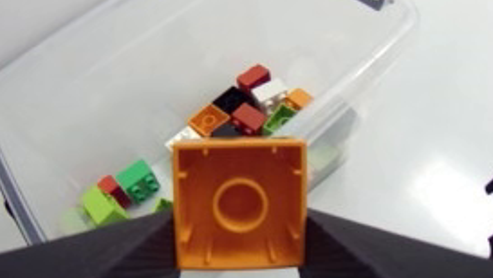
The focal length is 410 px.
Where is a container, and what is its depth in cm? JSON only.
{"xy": [253, 2], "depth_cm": 38.6}
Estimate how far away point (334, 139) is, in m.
0.32
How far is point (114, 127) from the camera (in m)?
0.35
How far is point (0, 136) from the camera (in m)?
0.25
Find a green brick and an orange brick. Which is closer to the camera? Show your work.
Green brick: at (102, 212), depth ≈ 31.0 cm
Orange brick: at (239, 176), depth ≈ 10.3 cm
Depths: 10.3 < 31.0
Closer to the camera: orange brick
